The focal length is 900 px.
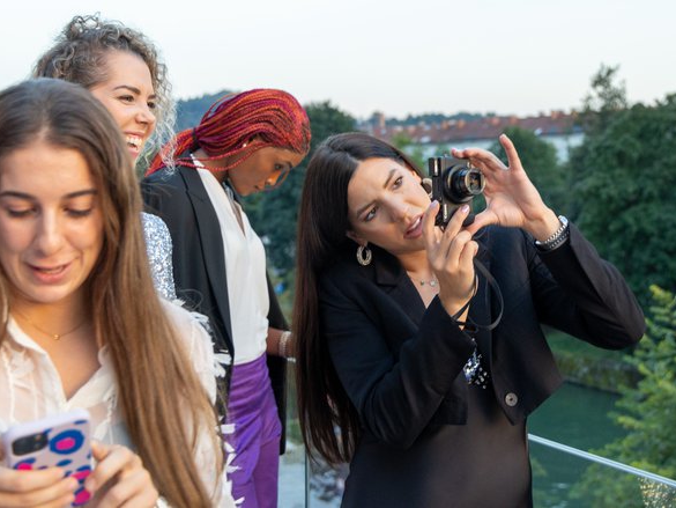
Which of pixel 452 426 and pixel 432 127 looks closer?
pixel 452 426

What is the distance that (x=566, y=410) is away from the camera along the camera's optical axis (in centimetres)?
2634

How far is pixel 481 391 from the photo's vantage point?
2149mm

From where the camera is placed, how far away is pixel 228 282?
2.76 metres

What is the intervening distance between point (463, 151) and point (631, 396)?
8.80 m

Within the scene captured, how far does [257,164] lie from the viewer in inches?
123

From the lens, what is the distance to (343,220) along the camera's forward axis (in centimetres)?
233

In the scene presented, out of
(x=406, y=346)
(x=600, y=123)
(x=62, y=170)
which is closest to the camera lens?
(x=62, y=170)

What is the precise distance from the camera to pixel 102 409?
1482mm

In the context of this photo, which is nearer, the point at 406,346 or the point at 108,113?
the point at 108,113

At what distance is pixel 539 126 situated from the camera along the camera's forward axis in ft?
164

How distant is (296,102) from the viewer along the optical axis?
3.21m

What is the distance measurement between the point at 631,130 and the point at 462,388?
30.0m

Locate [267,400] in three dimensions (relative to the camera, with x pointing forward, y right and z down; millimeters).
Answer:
(2969, -232, 483)

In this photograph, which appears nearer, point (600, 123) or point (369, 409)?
point (369, 409)

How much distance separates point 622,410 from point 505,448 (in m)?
24.8

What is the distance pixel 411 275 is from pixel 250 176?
3.18 feet

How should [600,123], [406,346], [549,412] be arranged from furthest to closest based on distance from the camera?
[600,123] > [549,412] > [406,346]

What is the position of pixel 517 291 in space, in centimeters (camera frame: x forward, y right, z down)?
(224, 44, 9)

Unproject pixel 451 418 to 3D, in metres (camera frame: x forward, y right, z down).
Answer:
(2.05, 0.26, 0.37)

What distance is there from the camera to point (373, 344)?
2185 millimetres

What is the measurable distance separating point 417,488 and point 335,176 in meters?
0.80

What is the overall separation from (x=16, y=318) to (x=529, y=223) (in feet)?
4.10
